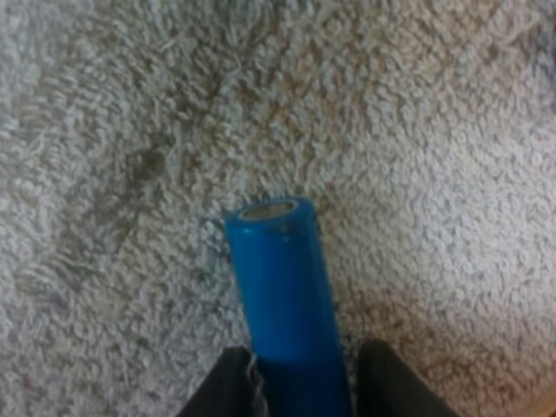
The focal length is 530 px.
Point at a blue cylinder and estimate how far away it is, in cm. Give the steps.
Location: (273, 234)
Edge pixels: (247, 320), (332, 304)
Span in pixels = √((332 - 247)² + (320 - 304)²) = 86 px
True span ≈ 1.4 cm
Depth = focal length × true span / span in pixels = 530 × 1.4 / 86 = 8.6 cm
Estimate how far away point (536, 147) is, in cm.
10.6
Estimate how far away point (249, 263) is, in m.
0.08
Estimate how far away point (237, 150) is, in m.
0.11
